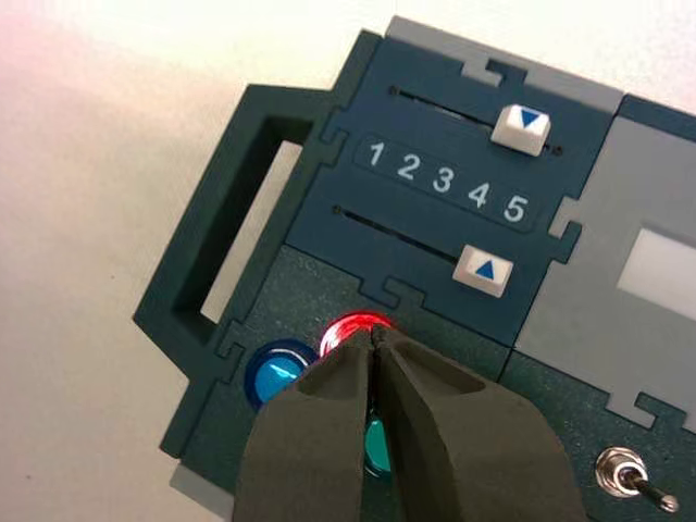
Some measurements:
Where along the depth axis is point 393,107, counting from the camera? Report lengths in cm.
Looks like 19.3cm.
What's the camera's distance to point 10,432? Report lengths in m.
Close to 0.294m.
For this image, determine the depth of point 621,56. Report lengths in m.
Approximately 0.267m.
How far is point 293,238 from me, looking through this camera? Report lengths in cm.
Somewhere near 19.2cm.
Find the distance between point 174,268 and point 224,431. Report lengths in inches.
Straight line: 2.8in.
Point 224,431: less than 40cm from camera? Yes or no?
Yes.
